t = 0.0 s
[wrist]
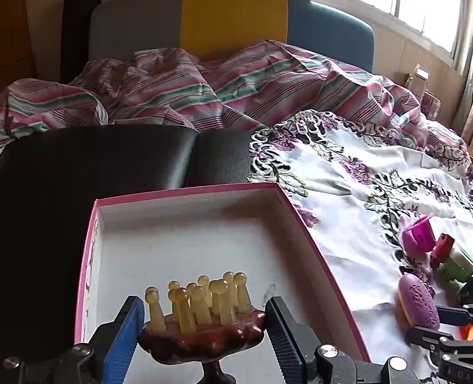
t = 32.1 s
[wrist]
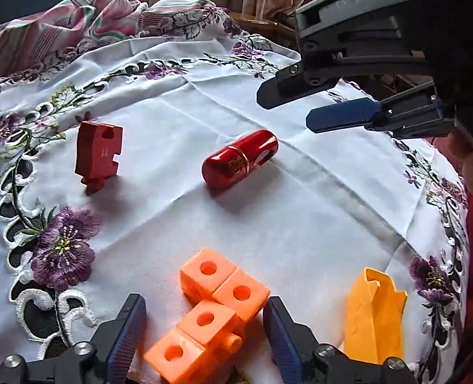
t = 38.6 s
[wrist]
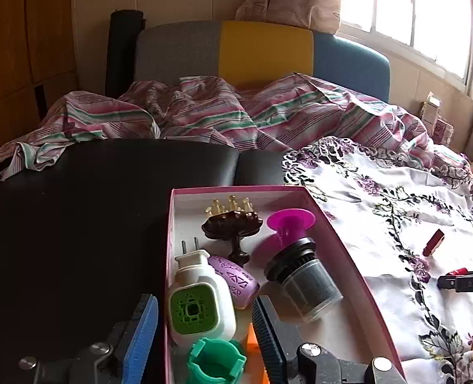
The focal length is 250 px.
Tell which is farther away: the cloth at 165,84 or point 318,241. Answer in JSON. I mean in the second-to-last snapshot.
{"result": "cloth at 165,84"}
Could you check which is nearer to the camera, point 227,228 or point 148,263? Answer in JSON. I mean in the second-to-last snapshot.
{"result": "point 148,263"}
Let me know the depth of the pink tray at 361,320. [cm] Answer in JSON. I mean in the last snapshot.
{"result_cm": 20.6}
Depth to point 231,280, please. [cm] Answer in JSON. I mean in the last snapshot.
{"result_cm": 21.0}
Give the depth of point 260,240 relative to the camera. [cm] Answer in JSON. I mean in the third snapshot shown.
{"result_cm": 29.6}
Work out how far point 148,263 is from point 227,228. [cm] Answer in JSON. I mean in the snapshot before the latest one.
{"result_cm": 5.3}
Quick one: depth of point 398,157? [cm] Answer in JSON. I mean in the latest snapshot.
{"result_cm": 59.5}
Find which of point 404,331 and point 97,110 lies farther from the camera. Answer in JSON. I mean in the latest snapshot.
{"result": "point 97,110"}
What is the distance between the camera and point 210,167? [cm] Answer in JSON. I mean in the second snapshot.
{"result_cm": 16.4}
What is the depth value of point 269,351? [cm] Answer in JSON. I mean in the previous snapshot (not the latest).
{"result_cm": 10.4}
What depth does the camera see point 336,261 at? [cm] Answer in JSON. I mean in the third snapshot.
{"result_cm": 26.6}
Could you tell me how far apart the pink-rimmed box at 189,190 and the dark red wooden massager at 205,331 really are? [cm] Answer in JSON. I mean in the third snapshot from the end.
{"result_cm": 17.0}
